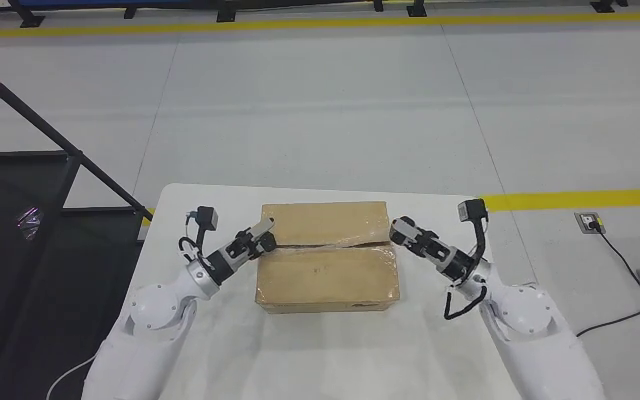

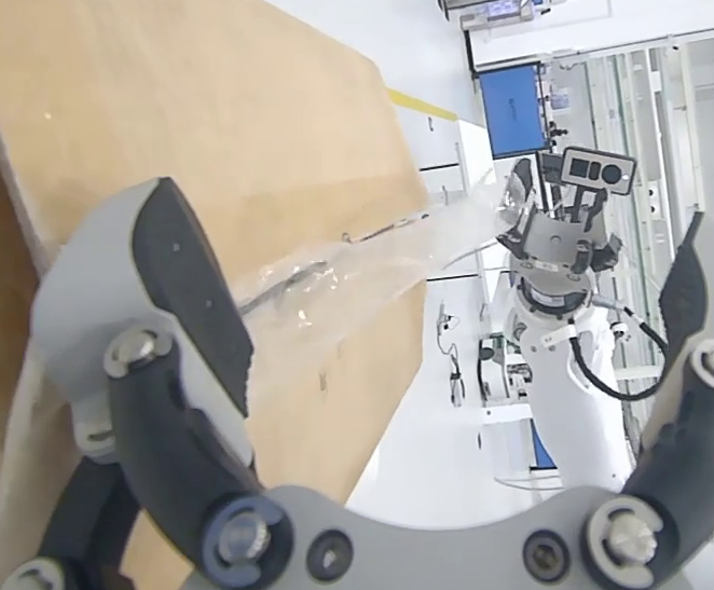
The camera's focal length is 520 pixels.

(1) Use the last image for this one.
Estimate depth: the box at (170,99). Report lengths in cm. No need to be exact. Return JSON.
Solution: {"value_cm": 16}
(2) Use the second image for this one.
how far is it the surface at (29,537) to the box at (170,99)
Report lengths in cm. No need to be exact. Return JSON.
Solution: {"value_cm": 11}
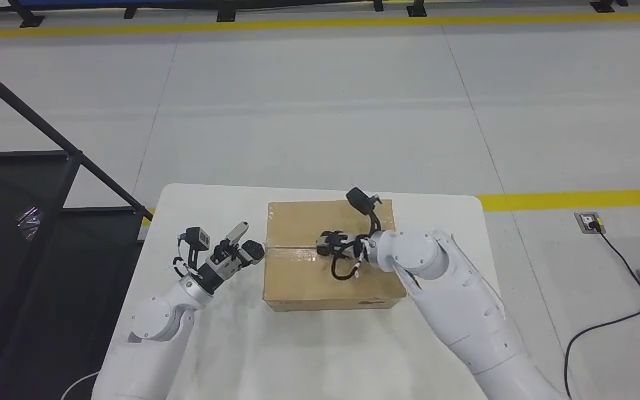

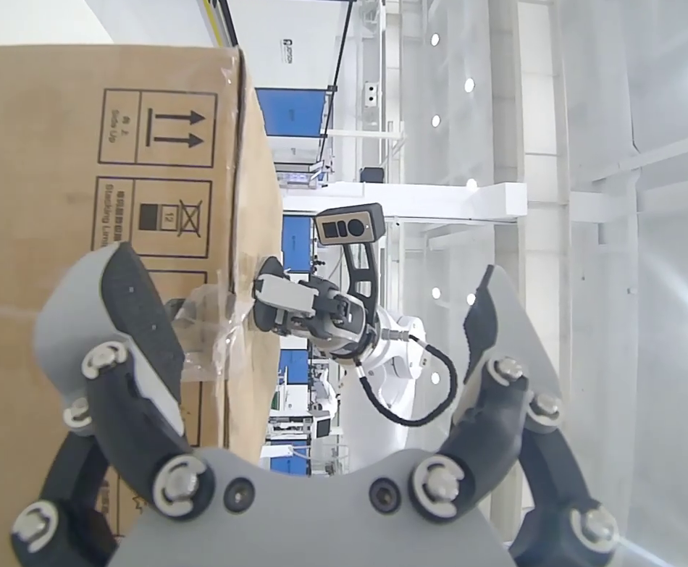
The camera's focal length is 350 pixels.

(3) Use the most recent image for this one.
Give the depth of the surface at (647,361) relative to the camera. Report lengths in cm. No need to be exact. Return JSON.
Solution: {"value_cm": 406}
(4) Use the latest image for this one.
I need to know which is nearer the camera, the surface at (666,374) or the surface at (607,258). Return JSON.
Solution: {"value": "surface at (666,374)"}
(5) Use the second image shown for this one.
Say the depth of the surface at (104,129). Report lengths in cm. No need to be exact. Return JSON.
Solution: {"value_cm": 13}
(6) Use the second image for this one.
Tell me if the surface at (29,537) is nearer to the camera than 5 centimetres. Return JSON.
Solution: {"value": false}
